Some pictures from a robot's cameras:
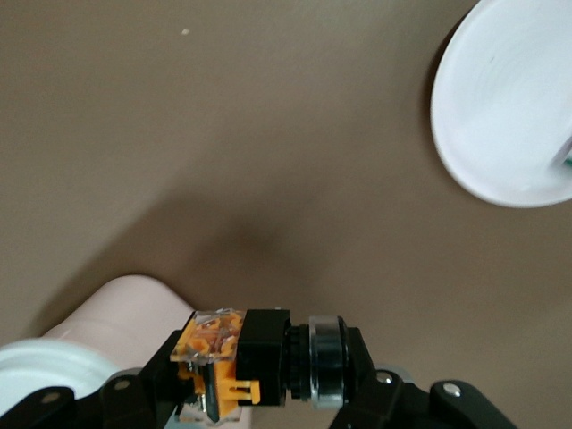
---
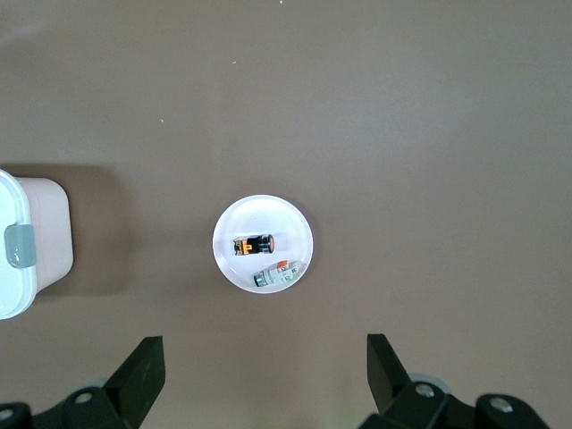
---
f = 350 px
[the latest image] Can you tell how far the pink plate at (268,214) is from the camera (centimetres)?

The depth is 64.0 centimetres.

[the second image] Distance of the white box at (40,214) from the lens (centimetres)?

Estimated at 56.2 centimetres.

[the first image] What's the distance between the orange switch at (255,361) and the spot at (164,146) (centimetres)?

My estimate is 24.3 centimetres.

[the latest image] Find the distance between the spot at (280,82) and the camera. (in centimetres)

That's 61.2 centimetres.

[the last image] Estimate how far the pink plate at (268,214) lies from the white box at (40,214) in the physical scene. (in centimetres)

Around 37.8 centimetres.

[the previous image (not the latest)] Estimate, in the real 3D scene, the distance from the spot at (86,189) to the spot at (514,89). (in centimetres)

About 38.9 centimetres apart.

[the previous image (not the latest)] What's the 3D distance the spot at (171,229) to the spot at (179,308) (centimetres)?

Somewhere around 7.9 centimetres.

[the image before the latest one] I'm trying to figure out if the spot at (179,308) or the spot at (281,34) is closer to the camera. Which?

The spot at (281,34), it seems.

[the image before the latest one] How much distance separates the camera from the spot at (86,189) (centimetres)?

Around 32.9 centimetres.

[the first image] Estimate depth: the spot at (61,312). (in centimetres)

Close to 38.1 centimetres.

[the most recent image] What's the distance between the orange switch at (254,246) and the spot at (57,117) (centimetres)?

44.1 centimetres

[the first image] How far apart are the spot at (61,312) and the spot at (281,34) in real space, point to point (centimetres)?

It's about 37.0 centimetres.

